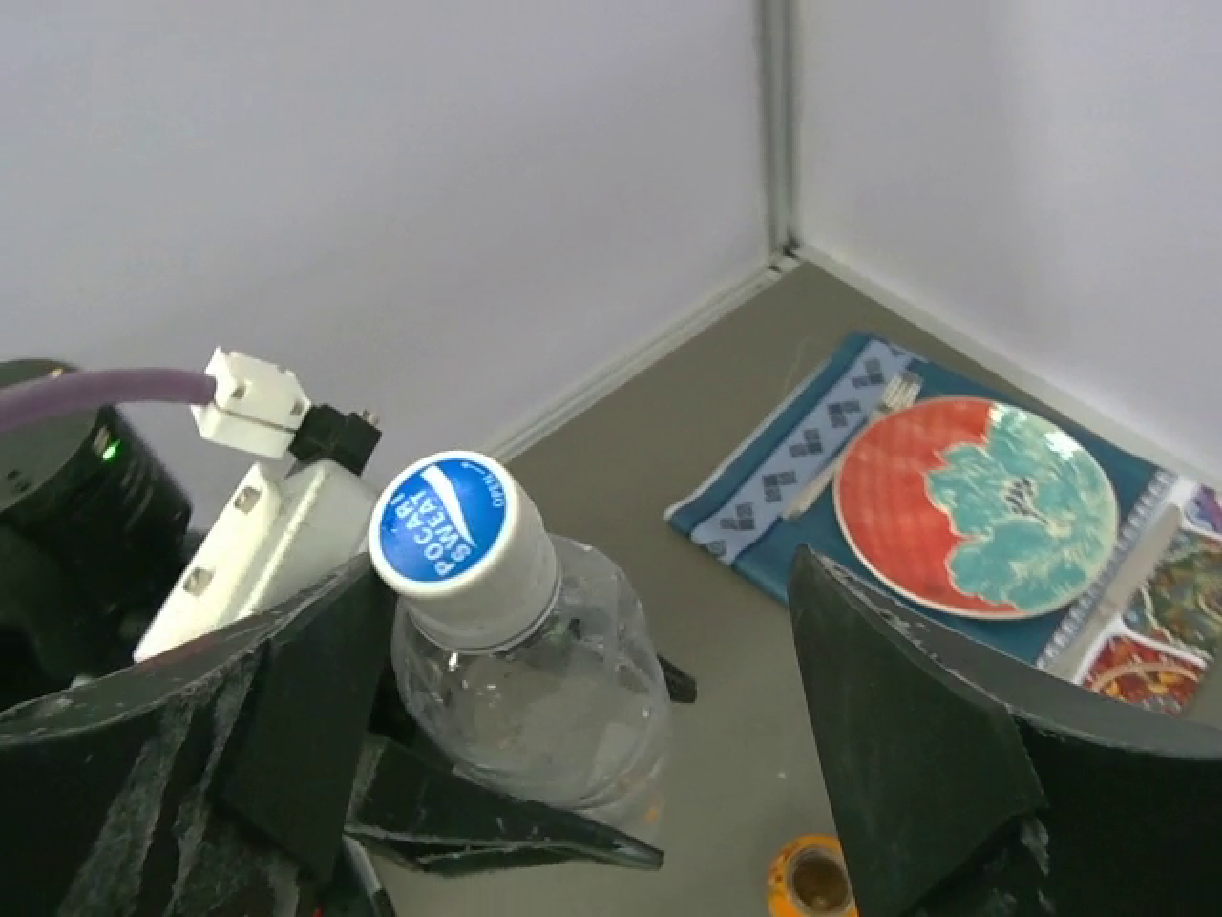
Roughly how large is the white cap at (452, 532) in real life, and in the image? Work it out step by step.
Physical span ≈ 3.8 cm
Opposite edges: (407, 470), (525, 634)
Span in pixels = sqrt((525 - 407)^2 + (634 - 470)^2) = 202 px
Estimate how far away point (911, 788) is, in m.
0.093
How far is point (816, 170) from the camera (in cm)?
82.5
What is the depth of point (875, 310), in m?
0.811
